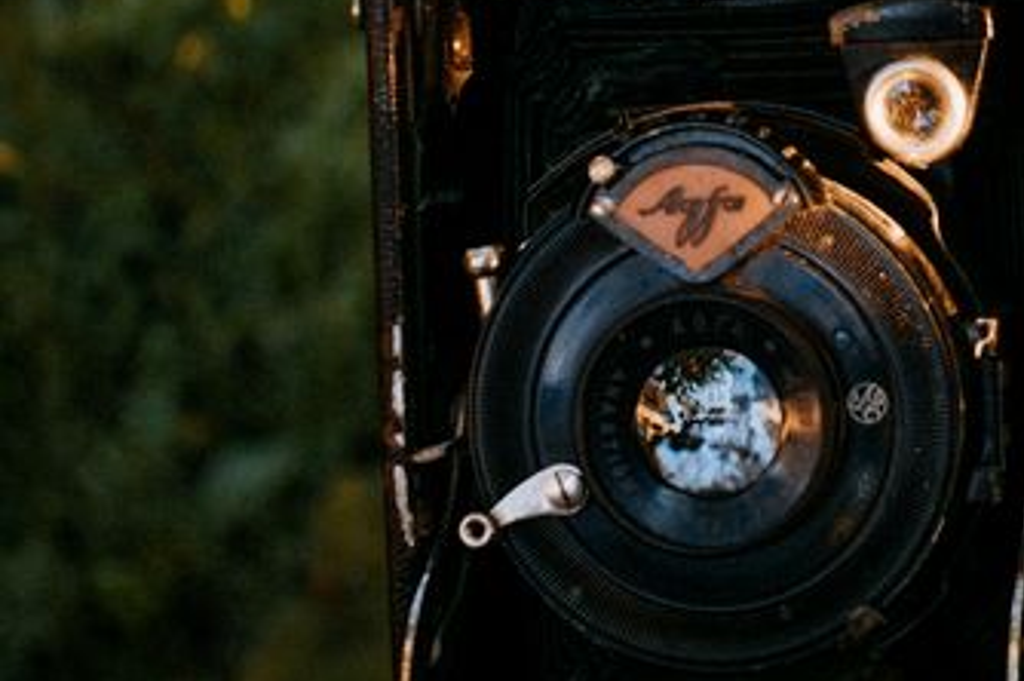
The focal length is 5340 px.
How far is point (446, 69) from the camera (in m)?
0.62
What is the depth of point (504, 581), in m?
0.62
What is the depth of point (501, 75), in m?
0.63
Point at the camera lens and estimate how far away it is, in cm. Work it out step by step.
Location: (718, 403)
Edges: (697, 118), (734, 667)
Apparent size = sqrt((734 - 697)^2 + (667 - 118)^2) = 550 px
Physical size ≈ 6.2 cm
Distance = focal length * physical size / apparent size = 5340 * 6.2 / 550 = 60.2 cm
